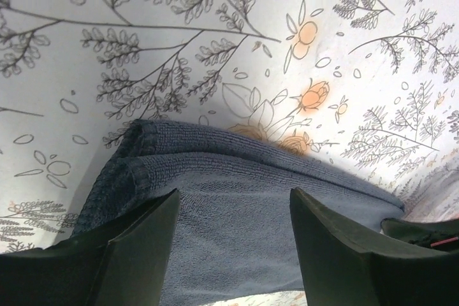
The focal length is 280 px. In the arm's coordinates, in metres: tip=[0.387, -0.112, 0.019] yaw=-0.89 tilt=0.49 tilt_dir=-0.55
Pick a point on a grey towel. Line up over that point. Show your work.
Grey towel: at (234, 175)
Going straight down, the gripper lands at: (228, 183)
Offset right in the picture ≈ 0.003 m
Offset up in the picture ≈ 0.007 m
Picture right, in the arm's axes = (cos(yaw), sin(yaw)) = (cos(-0.89), sin(-0.89)) = (0.629, -0.777)
Picture up, in the arm's axes = (-sin(yaw), cos(yaw)) = (0.777, 0.629)
Move = offset right · picture right + offset up · picture up = 0.003 · (0.629, -0.777) + 0.007 · (0.777, 0.629) = (0.007, 0.002) m
Target = tip + move = (0.387, -0.112) + (0.007, 0.002) = (0.394, -0.110) m
Distance to move = √(0.007² + 0.002²) = 0.007 m
Lined up to begin with (within 0.02 m)? 0.007 < 0.02, so yes
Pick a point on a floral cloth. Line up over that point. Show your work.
Floral cloth: at (361, 82)
Going straight down, the gripper lands at: (228, 183)
Offset right in the picture ≈ 0.096 m
Offset up in the picture ≈ 0.036 m
Picture right, in the arm's axes = (cos(yaw), sin(yaw)) = (cos(-0.89), sin(-0.89)) = (0.629, -0.777)
Picture up, in the arm's axes = (-sin(yaw), cos(yaw)) = (0.777, 0.629)
Move = offset right · picture right + offset up · picture up = 0.096 · (0.629, -0.777) + 0.036 · (0.777, 0.629) = (0.088, -0.052) m
Target = tip + move = (0.387, -0.112) + (0.088, -0.052) = (0.475, -0.164) m
Distance to move = √(0.088² + (-0.052)²) = 0.102 m
Lined up to begin with (within 0.02 m)? 0.102 ≥ 0.02, so no
